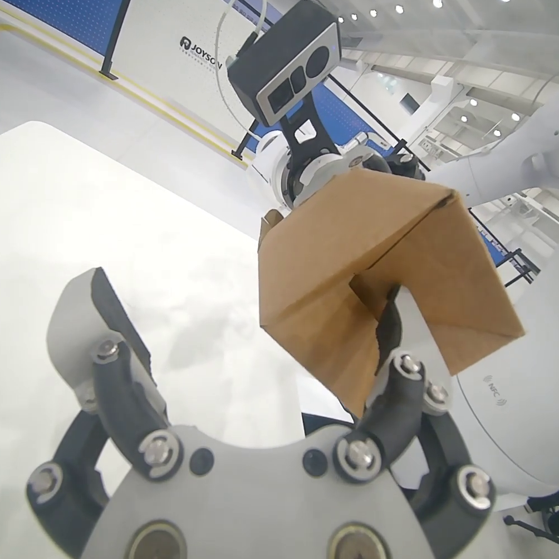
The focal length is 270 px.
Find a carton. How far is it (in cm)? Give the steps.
Location: (343, 245)
Edge pixels: (273, 338), (477, 233)
Size in pixels = sqrt((477 - 273)**2 + (338 - 233)**2) = 229 px
True size ~ 8.3 cm
Depth = focal length * true size / size in pixels = 270 * 8.3 / 229 = 9.8 cm
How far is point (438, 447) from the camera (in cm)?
6.8
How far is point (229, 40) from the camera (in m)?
2.28
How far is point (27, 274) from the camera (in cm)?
30.8
